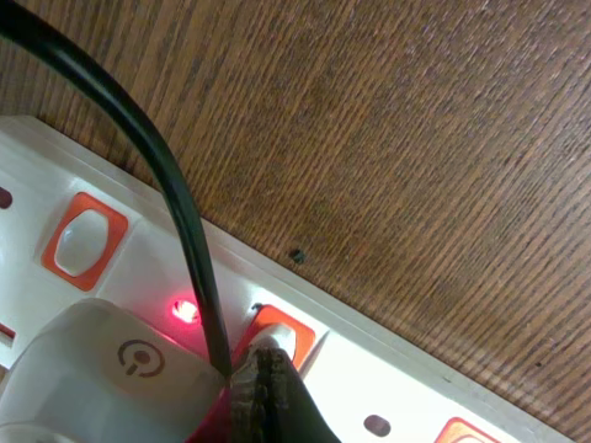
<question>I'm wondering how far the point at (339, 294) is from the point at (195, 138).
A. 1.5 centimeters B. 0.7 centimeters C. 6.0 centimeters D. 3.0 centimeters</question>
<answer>C</answer>
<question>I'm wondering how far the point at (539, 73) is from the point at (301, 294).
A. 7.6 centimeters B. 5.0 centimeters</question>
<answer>A</answer>
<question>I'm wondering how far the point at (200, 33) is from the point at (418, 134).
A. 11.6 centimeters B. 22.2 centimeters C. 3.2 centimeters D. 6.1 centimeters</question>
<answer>D</answer>
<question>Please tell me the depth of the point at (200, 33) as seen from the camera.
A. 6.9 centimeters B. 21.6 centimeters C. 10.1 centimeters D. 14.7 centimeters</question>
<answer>C</answer>
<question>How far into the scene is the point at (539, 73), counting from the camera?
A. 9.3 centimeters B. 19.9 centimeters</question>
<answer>A</answer>
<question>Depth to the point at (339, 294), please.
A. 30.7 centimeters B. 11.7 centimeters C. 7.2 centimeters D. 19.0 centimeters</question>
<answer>B</answer>
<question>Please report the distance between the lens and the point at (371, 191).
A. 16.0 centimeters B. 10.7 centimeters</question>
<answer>B</answer>
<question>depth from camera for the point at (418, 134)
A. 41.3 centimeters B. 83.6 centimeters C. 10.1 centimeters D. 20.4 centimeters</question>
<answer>C</answer>
